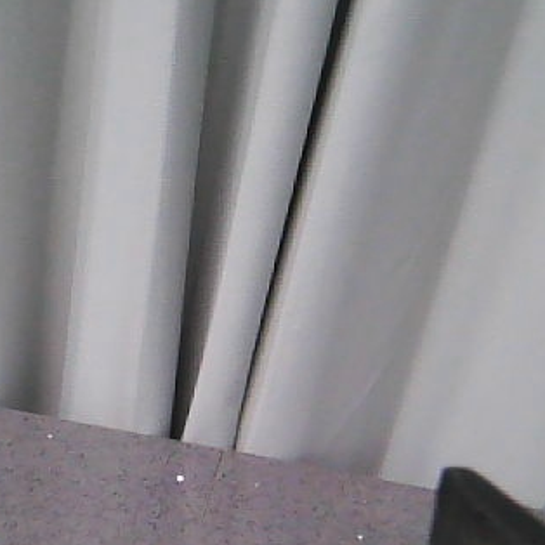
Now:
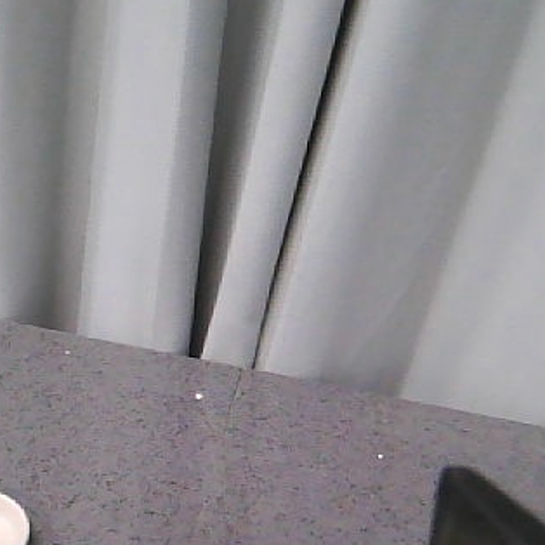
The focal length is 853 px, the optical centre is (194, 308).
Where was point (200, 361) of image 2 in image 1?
[181, 443]
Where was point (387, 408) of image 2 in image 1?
[366, 488]
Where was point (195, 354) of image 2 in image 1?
[176, 437]
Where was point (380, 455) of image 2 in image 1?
[360, 536]
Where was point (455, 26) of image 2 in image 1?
[417, 124]
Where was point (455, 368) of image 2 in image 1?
[431, 448]
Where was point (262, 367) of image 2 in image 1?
[243, 449]
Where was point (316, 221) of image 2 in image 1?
[292, 305]
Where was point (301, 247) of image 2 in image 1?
[278, 330]
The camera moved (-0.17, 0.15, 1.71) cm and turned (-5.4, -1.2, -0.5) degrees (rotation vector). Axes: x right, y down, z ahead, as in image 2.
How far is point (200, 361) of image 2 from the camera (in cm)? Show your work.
In image 1: (181, 443)
Lens distortion: small
Corrected for the turn = (181, 443) rotated by (5.4, 1.2, 0.5) degrees = (198, 362)
Parallax in x = 198 − 200 = -2 px, too small to triangulate
Depth by eye ≈ 65.6 cm
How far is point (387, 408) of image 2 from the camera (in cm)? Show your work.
In image 1: (366, 488)
Lens distortion: small
Corrected for the turn = (366, 488) rotated by (5.4, 1.2, 0.5) degrees = (381, 408)
Parallax in x = 381 − 387 = -6 px, too small to triangulate
Depth by eye ≈ 62.9 cm
